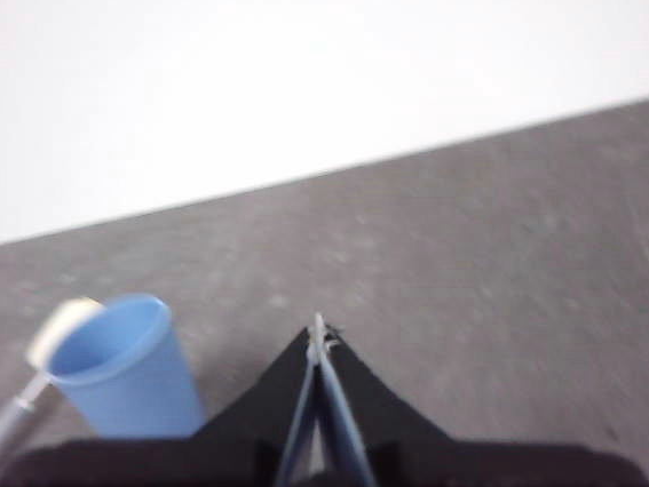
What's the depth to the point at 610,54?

66.3cm

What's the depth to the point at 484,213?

55.8cm

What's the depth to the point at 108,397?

30.5cm

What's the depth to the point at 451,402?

34.8cm

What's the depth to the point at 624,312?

37.5cm

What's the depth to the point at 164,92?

76.6cm

